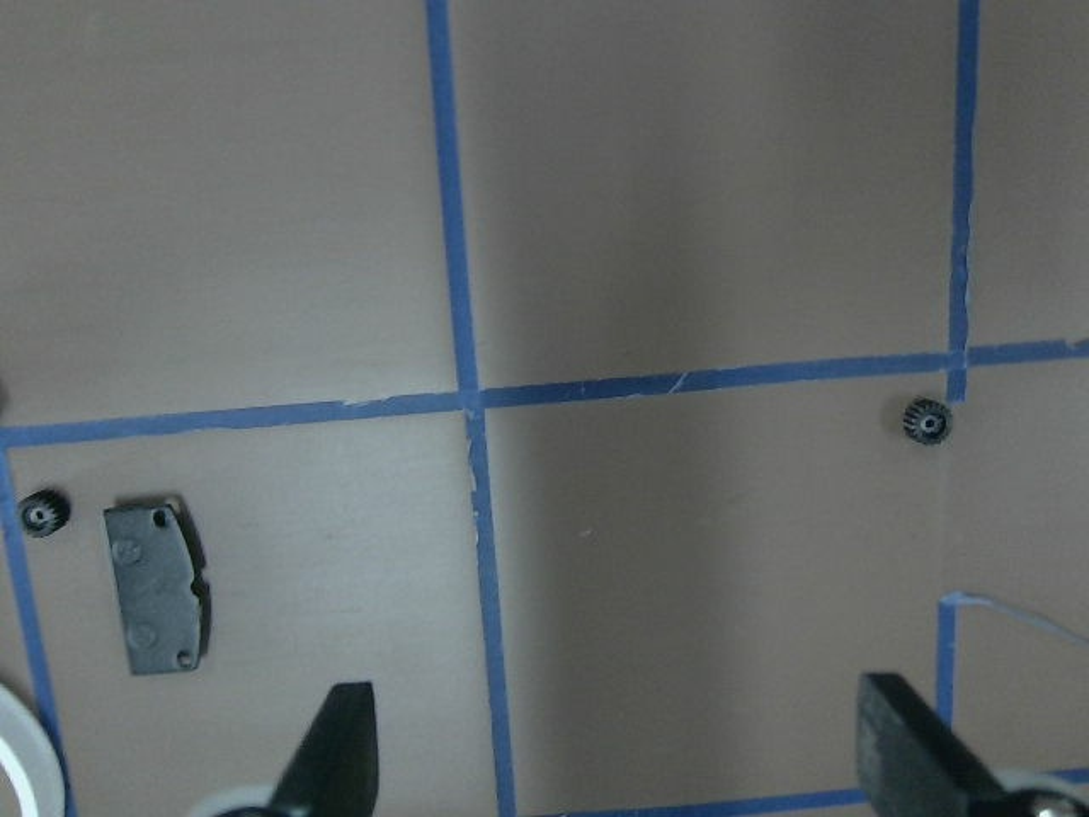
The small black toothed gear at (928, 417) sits 390 mm from the camera.
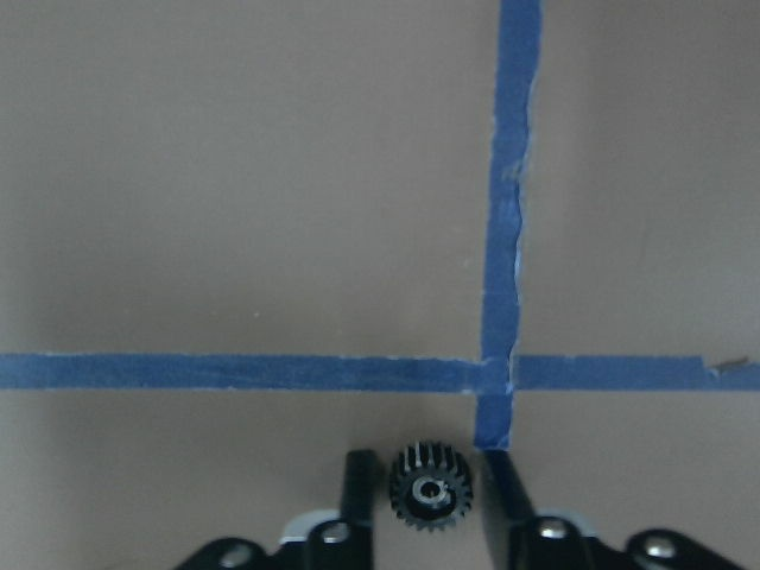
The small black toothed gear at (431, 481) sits 145 mm from the camera.
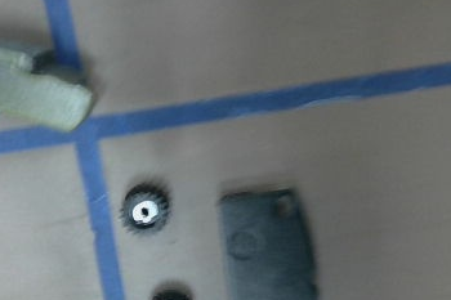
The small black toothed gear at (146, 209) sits 299 mm from the camera.
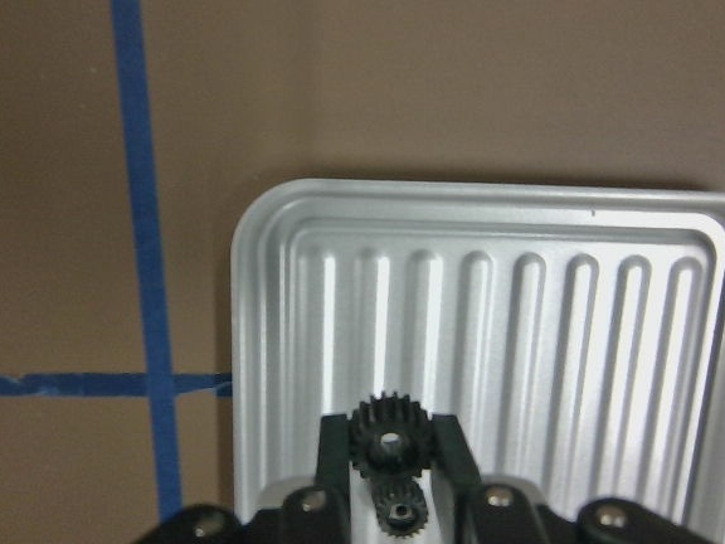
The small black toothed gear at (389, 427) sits 151 mm from the camera.
